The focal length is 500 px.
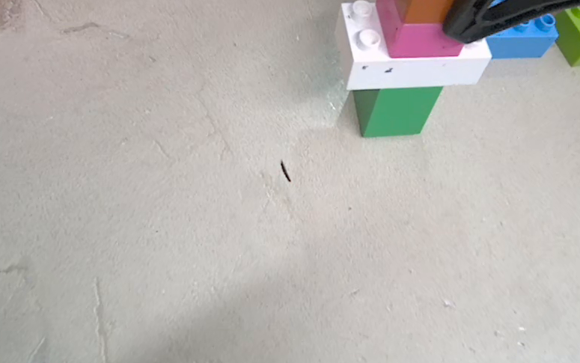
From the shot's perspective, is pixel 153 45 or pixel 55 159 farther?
pixel 153 45

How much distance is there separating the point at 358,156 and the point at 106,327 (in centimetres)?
13.1

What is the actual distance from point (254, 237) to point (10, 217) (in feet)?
0.335

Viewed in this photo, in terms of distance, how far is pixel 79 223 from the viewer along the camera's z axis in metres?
0.229

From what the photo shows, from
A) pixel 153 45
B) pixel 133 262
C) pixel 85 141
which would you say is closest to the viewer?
pixel 133 262

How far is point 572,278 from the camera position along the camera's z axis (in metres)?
0.236

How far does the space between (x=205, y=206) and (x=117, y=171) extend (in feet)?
0.140

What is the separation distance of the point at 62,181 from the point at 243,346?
10.6 centimetres

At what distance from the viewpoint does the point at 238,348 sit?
0.213 meters

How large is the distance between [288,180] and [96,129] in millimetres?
93

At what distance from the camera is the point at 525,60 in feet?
0.946

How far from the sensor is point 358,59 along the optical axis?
20.4 cm

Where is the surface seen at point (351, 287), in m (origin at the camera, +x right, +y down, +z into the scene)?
(0.028, 0.044, 0.226)

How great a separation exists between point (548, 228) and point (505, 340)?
62mm

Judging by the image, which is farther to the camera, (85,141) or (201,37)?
(201,37)

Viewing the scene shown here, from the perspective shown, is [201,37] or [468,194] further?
[201,37]

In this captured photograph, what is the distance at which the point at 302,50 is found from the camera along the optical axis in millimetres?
274

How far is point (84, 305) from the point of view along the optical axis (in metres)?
0.216

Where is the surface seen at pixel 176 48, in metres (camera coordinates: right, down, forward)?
(-0.058, -0.067, 0.269)

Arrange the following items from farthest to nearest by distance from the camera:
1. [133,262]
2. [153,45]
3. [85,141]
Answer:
[153,45]
[85,141]
[133,262]

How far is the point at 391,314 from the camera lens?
223mm

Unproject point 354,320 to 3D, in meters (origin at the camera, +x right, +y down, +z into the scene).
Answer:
(0.029, 0.056, 0.220)

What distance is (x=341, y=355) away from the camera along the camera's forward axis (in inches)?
8.44
